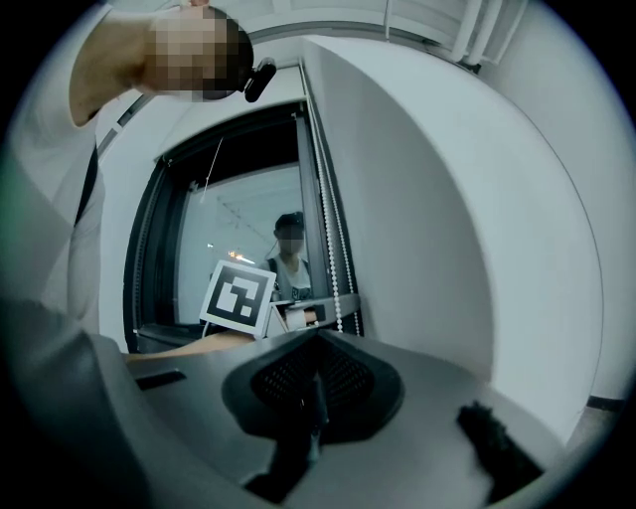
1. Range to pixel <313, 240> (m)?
0.314 m
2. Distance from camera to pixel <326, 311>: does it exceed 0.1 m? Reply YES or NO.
YES
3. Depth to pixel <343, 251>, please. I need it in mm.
263 mm
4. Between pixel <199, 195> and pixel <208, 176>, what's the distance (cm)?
12.7 cm
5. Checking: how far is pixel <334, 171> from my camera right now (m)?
0.307 m
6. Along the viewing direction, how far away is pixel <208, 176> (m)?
0.593 m
